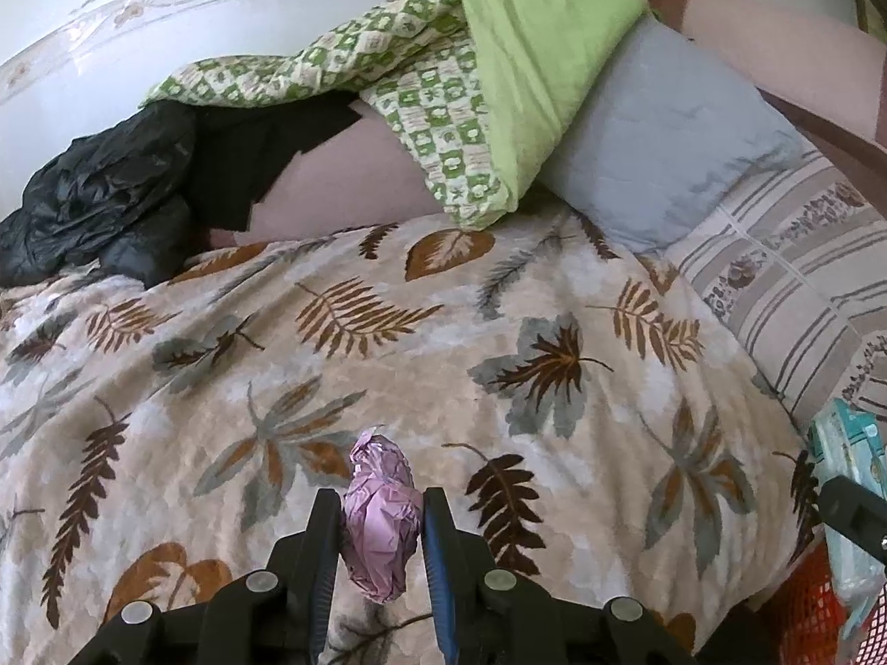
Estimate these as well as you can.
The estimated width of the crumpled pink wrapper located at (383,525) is 0.8 inches.
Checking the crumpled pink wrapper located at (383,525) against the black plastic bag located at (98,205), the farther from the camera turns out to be the black plastic bag.
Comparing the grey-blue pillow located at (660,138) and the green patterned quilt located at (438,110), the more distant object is the green patterned quilt.
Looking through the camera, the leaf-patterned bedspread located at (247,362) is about 16.6 inches away.
